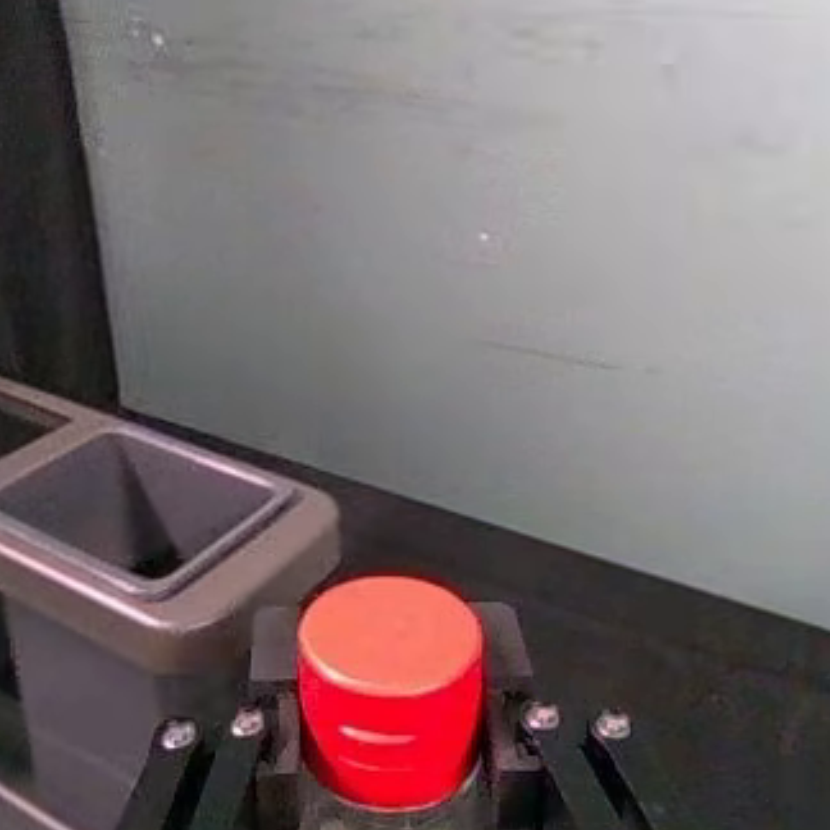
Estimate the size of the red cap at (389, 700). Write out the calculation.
Physical size ≈ 2.9 cm
Opposite edges: (389, 577), (389, 808)
Size in pixels = 808 − 577 = 231 px
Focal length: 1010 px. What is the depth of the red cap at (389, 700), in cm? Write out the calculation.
Distance from the camera = focal length × physical size ÷ size in pixels = 1010 × 2.9 ÷ 231 = 12.7 cm
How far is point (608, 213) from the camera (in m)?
0.731
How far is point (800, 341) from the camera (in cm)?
68.9
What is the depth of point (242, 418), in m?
1.025
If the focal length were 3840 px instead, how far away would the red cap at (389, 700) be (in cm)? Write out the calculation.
Distance from the camera = focal length × physical size ÷ size in pixels = 3840 × 2.9 ÷ 231 = 48.2 cm
